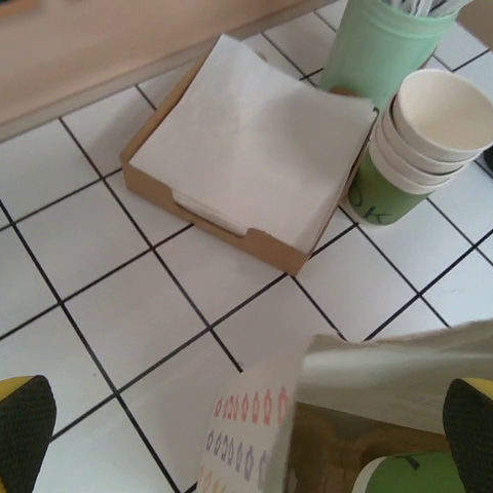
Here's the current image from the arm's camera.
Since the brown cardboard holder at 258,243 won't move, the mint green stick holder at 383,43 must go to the left in the image to meet it.
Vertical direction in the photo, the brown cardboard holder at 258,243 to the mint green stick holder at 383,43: up.
